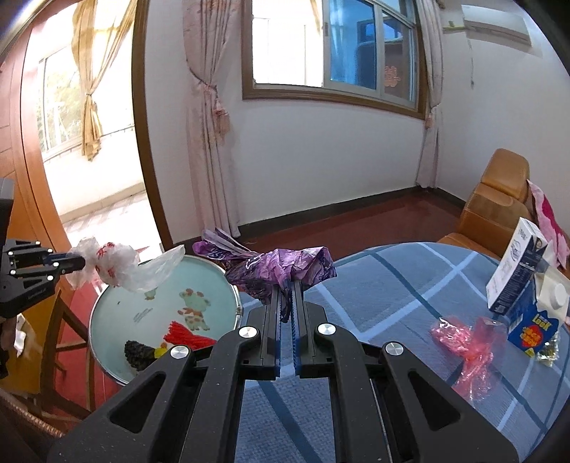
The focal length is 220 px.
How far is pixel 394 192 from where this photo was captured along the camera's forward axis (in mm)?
1963

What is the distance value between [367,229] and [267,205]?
0.769 metres

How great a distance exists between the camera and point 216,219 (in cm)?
112.2

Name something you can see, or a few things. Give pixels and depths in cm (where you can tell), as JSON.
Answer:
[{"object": "crumpled purple wrapper", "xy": [281, 270], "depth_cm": 12.1}, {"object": "blue-and-white carton", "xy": [516, 270]}, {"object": "basin", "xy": [160, 310], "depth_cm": 34.1}, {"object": "pink plastic wrapper", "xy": [466, 342]}, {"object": "blue-yellow carton", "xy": [534, 320]}, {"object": "blue checked tablecloth", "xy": [392, 295], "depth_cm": 23.9}]

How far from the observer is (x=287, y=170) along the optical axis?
1.339m

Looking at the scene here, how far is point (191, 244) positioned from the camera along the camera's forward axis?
1.235 m

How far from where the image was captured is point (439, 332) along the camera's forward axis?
17.4 centimetres

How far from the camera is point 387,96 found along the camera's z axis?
1.445 m

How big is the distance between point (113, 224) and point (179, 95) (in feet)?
5.187

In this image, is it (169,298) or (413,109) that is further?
(413,109)

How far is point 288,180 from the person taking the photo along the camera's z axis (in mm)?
1374

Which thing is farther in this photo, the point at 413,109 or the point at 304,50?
the point at 413,109

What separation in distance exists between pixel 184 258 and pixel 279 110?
109.0 centimetres

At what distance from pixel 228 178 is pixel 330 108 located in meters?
0.811

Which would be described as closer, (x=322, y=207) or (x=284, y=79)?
(x=284, y=79)

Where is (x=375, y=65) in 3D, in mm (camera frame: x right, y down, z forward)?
(749, -1352, 1263)

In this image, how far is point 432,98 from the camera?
151.9 cm

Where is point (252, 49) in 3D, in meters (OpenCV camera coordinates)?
(-0.157, -0.965, 0.844)
